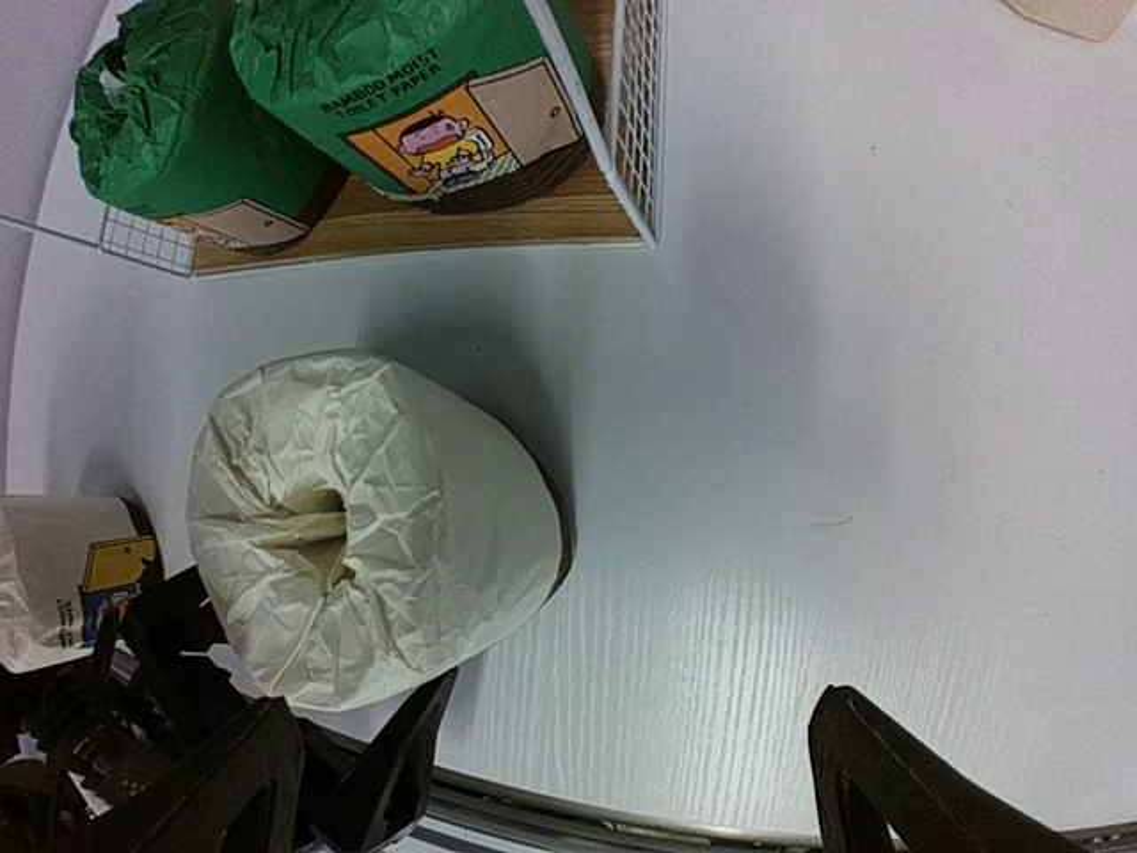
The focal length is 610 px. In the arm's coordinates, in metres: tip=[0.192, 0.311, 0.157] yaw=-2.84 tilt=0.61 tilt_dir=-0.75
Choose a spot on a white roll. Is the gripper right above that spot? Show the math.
White roll: at (377, 525)
Spot straight below the gripper: (679, 571)
Offset right in the image ~ -0.065 m
Offset up in the image ~ 0.030 m
Image right, in the arm's axes = (cos(yaw), sin(yaw)) = (cos(-2.84), sin(-2.84)) = (-0.955, -0.297)
Image up, in the arm's axes = (-sin(yaw), cos(yaw)) = (0.297, -0.955)
Move = offset right * image right + offset up * image up = -0.065 * (-0.955, -0.297) + 0.030 * (0.297, -0.955) = (0.071, -0.009) m
Target = tip + move = (0.192, 0.311) + (0.071, -0.009) = (0.263, 0.302) m
Length of the move = sqrt(0.071**2 + (-0.009)**2) = 0.072 m
Lined up (within 0.02 m)? 0.072 >= 0.02, so no
